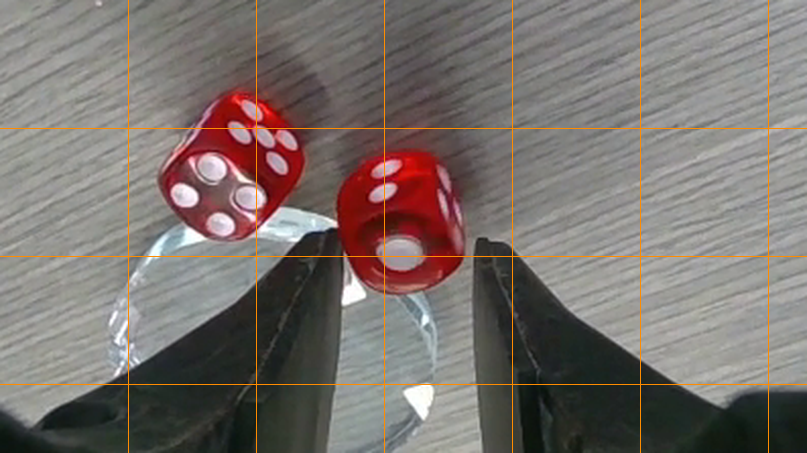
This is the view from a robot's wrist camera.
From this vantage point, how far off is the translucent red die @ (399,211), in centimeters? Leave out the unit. 14.2
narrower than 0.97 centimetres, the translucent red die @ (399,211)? no
